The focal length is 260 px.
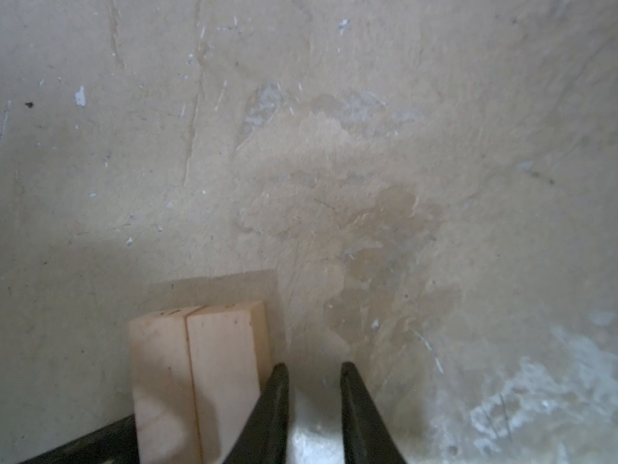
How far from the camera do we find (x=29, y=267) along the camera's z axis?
0.12m

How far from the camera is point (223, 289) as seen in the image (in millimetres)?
107

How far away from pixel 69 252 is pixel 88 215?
0.02 meters

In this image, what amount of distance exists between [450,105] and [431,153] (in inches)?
0.69

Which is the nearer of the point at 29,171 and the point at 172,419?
the point at 172,419

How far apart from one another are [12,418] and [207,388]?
0.11 m

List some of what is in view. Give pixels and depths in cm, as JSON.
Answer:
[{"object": "planks", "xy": [200, 362], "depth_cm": 9.3}]

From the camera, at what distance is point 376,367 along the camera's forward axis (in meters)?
0.10

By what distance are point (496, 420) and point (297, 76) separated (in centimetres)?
13.8

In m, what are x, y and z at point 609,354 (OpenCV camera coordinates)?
(0.099, 0.038, 0.085)

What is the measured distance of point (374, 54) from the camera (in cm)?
9.8

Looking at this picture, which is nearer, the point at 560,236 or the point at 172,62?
the point at 560,236

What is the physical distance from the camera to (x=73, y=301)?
119 mm

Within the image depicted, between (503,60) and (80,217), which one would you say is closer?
(503,60)

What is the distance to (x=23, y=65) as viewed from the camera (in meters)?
0.12

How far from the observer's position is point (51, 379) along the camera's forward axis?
0.395ft

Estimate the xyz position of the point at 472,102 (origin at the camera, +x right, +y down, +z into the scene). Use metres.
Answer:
(0.059, -0.044, 0.093)

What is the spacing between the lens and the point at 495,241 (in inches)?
3.57
